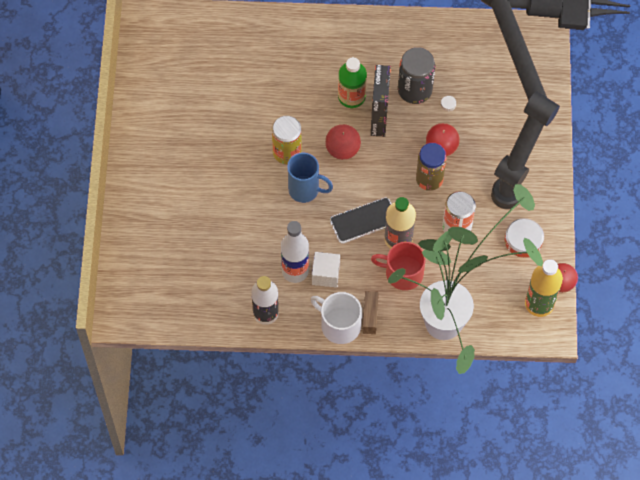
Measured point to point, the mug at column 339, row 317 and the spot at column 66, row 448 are 1.05 m apart.
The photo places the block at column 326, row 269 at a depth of 4.11 m.
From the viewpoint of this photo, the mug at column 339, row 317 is 4.12 m away.
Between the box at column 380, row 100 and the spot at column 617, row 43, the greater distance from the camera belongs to the spot at column 617, row 43.
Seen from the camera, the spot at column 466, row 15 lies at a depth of 4.45 m.
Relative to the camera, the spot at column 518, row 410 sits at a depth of 4.86 m.
